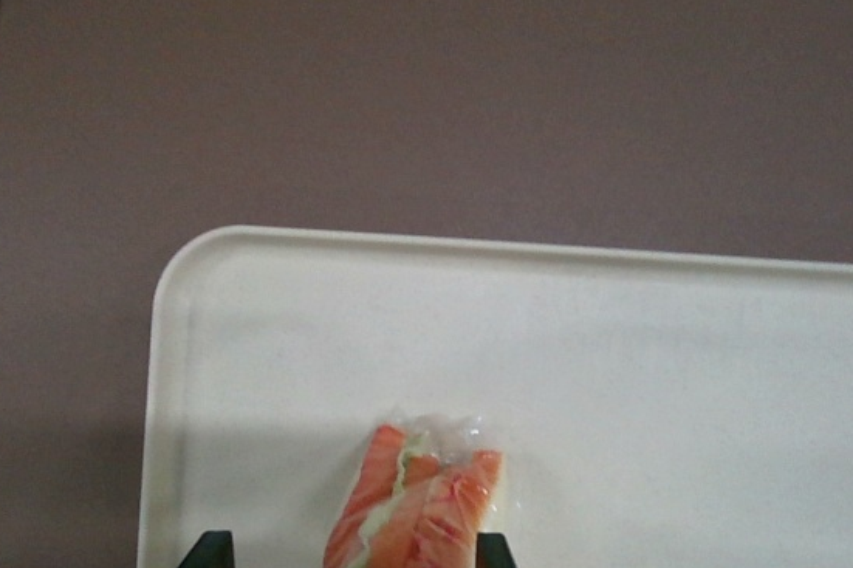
Measured left/right from the fingertips, the tray @ <685, 409> sits 12.6 cm right.
The forward distance from the fingertips along the tool axis to the tray @ <685, 409> is 8.0 cm.
The TCP, moving up or down in the tool frame to center on the tray @ <685, 409>, needs to go 2.2 cm up.
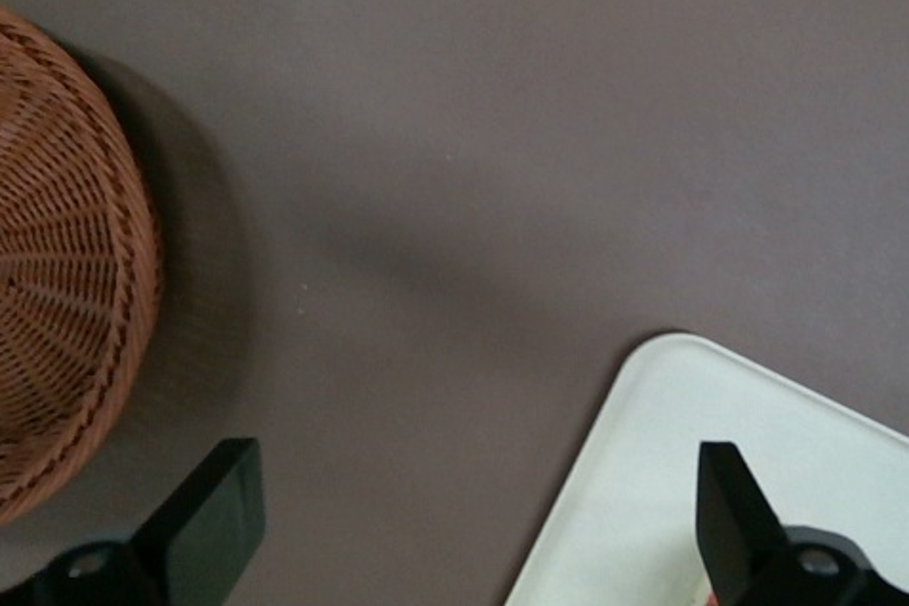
Measured left/right from the fingertips, the wicker basket @ <42, 241> sits 26.6 cm left.
The forward distance from the fingertips along the tool axis to the wicker basket @ <42, 241> is 25.3 cm.
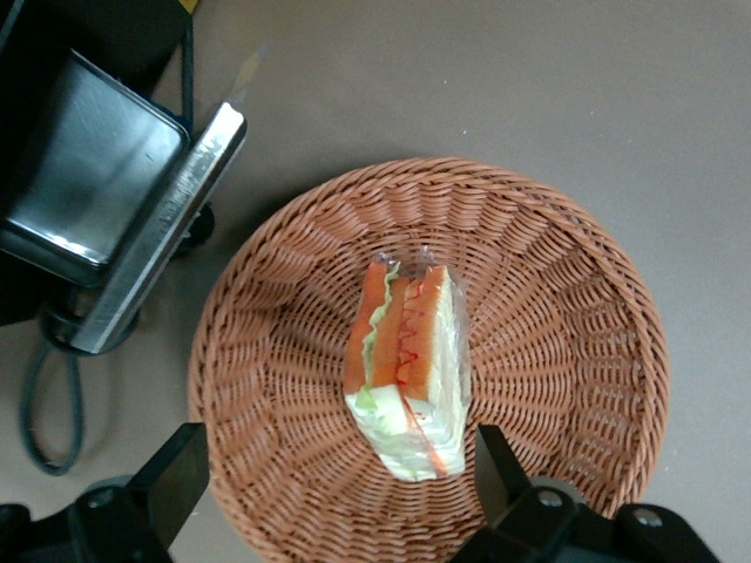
Measured left/right from the fingertips, the sandwich @ <405, 399> sits 2.4 cm right.
The forward distance from the fingertips along the tool axis to the sandwich @ <405, 399> is 3.5 cm.
